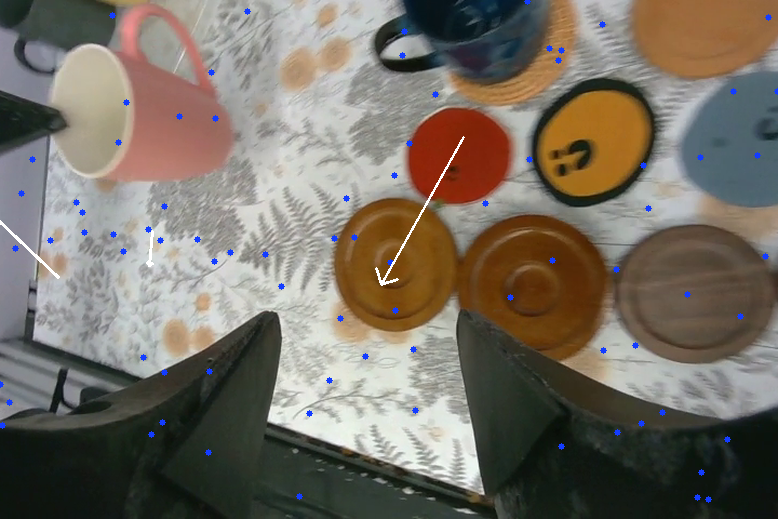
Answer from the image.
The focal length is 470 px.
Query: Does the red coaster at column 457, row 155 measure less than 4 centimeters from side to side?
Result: No
